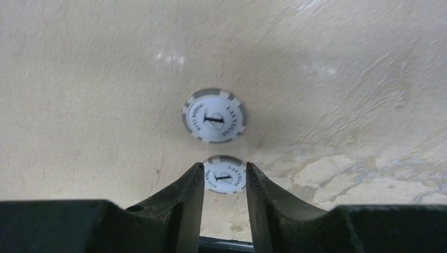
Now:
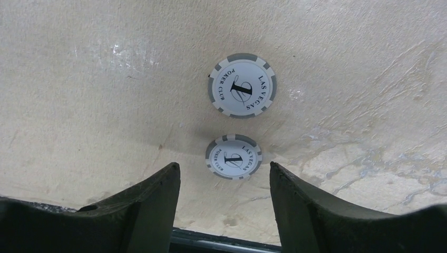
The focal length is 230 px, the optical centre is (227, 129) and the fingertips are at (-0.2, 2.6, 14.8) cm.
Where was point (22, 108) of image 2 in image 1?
[44, 151]
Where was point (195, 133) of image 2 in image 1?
[184, 158]
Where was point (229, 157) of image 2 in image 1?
[219, 176]
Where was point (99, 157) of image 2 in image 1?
[111, 182]
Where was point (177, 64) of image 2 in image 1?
[153, 105]
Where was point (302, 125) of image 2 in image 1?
[281, 143]
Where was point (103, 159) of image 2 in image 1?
[114, 184]
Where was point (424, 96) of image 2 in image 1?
[406, 104]
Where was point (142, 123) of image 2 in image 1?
[137, 153]
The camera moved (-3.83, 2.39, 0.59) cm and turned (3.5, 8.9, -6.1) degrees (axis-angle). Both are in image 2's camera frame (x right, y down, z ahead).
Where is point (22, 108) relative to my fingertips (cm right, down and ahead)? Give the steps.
In image 1: (44, 151)
Lens distortion: small
With the camera's turn undone = (44, 151) rotated by (-3.5, -8.9, 6.1) degrees = (-27, 145)
Disparity in x = -27 - 22 = -49 px
Pixels from centre = -27 - 227 = -254 px
Depth = (focal length × move right - pixels from centre × move ahead) / disparity = (230 × (-3.83) - (-254) × 0.59) / (-49) = (-880.9 - (-149.86)) / (-49) = -731.04 / (-49) = 14.9 cm
Right of the camera ≈ -13.5 cm
Down from the camera ≈ -1.4 cm
From the fingertips = (right, down, depth) - fingertips = (-13.5, -1.4, 14.9) - (-0.2, 2.6, 14.8) = (-13.3, -4.0, 0.1) cm
If I closed now, would that point be between the fingertips? no
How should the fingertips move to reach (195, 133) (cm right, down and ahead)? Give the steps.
In image 1: (184, 158)
Lens distortion: small
With the camera's turn undone = (184, 158) rotated by (-3.5, -8.9, 6.1) degrees = (141, 167)
Disparity in x = 141 - 195 = -54 px
Pixels from centre = 141 - 227 = -86 px
Depth = (focal length × move right - pixels from centre × move ahead) / disparity = (230 × (-3.83) - (-86) × 0.59) / (-54) = (-880.9 - (-50.74)) / (-54) = -830.16 / (-54) = 15.4 cm
Right of the camera = (x - centre x) × depth / focal length = (195 - 227) × 15.4 / 230 = -2.1 cm
Down from the camera = (y - centre y) × depth / focal length = (133 - 129) × 15.4 / 230 = 0.3 cm
From the fingertips = (right, down, depth) - fingertips = (-2.1, 0.3, 15.4) - (-0.2, 2.6, 14.8) = (-1.9, -2.3, 0.6) cm
If I closed now, would that point be between the fingertips? no
